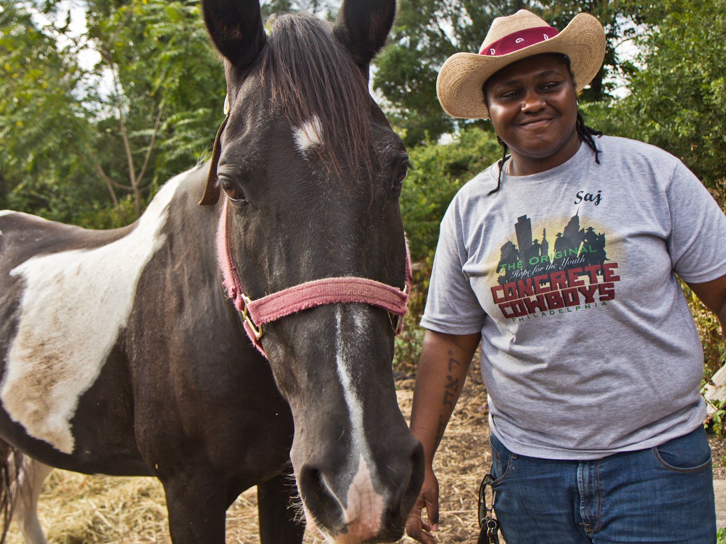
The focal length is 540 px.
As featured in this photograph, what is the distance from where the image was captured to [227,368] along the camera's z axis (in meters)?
1.62

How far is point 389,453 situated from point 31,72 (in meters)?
6.56

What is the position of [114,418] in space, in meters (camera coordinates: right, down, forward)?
(-0.92, 0.54, 2.00)

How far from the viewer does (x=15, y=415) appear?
2244 mm

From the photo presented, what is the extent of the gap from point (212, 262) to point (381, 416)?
0.91 metres

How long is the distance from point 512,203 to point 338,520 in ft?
2.93

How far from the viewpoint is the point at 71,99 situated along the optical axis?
20.9 ft

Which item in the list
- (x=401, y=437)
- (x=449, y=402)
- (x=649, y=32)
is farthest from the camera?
(x=649, y=32)

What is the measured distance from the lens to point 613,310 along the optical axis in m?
1.29

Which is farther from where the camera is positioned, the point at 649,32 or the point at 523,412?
the point at 649,32

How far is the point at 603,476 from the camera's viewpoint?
4.28 feet

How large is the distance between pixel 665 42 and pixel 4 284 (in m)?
10.9

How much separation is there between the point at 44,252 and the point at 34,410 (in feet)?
2.55

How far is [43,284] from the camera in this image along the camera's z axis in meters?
2.30

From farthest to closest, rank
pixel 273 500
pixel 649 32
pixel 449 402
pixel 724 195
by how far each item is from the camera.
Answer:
pixel 649 32
pixel 724 195
pixel 273 500
pixel 449 402

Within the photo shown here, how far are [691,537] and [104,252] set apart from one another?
2182 mm

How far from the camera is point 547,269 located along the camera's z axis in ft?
4.42

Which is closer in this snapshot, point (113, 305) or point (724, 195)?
point (113, 305)

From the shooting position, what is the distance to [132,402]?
76.7 inches

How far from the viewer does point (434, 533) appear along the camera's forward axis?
319 centimetres

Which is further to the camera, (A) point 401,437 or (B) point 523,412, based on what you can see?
(B) point 523,412

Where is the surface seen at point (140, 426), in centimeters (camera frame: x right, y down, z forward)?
(-75, 52, 182)

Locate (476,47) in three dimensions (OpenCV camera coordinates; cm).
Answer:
(475, -940, 2246)
